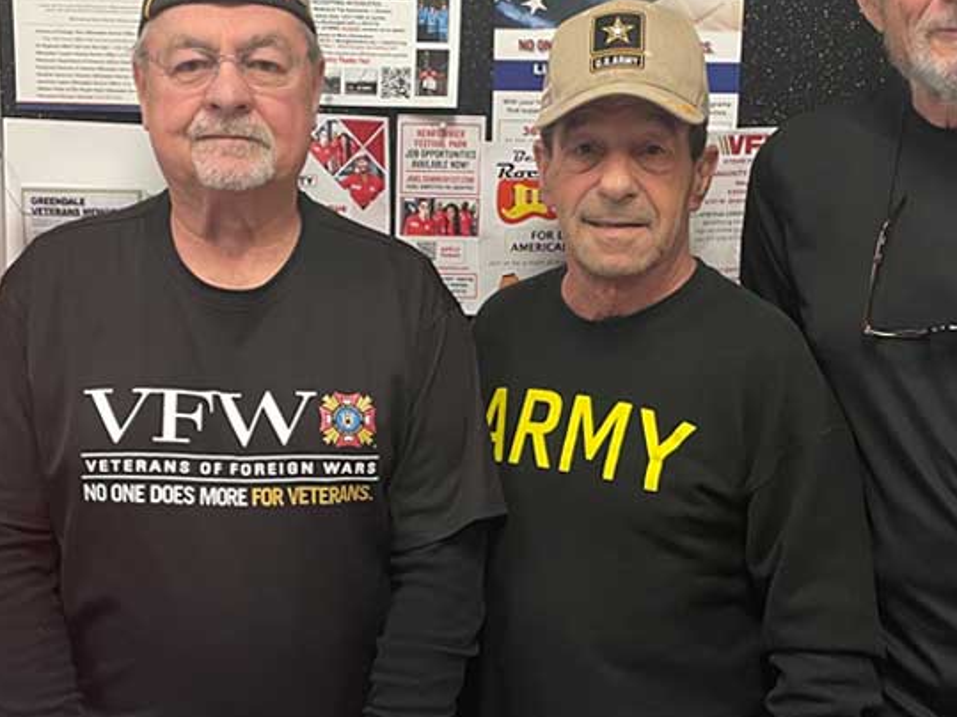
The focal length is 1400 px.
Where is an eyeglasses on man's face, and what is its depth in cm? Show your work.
Pixel: (213, 63)
Edge pixels: (144, 57), (304, 68)
Size in pixels = √((304 − 144)² + (68 − 57)²) = 160 px
Real size ≈ 15.0 cm
Depth = focal length × real size ÷ size in pixels = 1400 × 15.0 ÷ 160 = 131.2 cm
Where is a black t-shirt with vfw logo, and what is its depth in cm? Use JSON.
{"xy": [221, 529], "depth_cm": 130.1}
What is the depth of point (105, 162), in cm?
161.9
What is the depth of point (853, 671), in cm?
129.8
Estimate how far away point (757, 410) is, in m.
1.30
